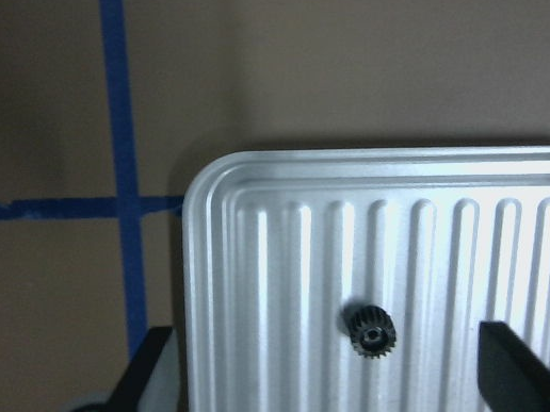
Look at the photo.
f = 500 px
Could you work out how far sideways the hand needs to shift to line up with the small black bearing gear?
Answer:
25 mm right
Fingertips to the ribbed metal tray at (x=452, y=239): how far?
Answer:
102 mm
In this picture, how far from the camera is the small black bearing gear?
Answer:
228 mm
